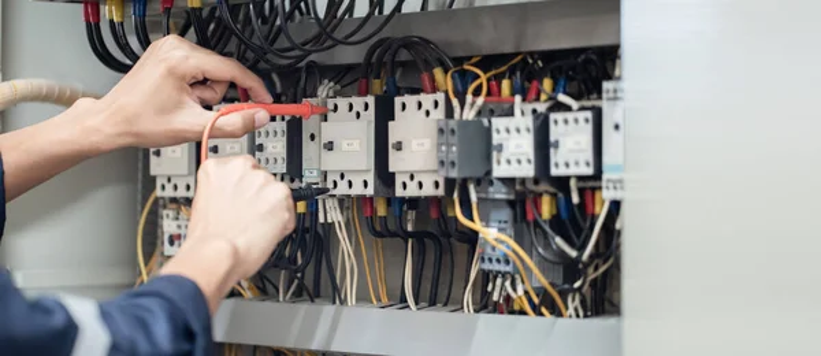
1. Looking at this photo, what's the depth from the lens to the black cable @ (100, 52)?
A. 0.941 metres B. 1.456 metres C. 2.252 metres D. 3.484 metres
B
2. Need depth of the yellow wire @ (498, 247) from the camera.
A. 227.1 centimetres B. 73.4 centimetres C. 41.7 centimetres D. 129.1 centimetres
D
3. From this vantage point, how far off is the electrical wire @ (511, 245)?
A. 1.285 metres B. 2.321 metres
A
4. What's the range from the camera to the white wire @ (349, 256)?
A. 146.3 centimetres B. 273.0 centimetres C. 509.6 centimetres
A
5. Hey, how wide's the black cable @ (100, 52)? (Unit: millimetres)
7 millimetres.
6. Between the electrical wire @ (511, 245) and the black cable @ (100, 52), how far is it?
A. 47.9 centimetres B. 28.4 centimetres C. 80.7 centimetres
A
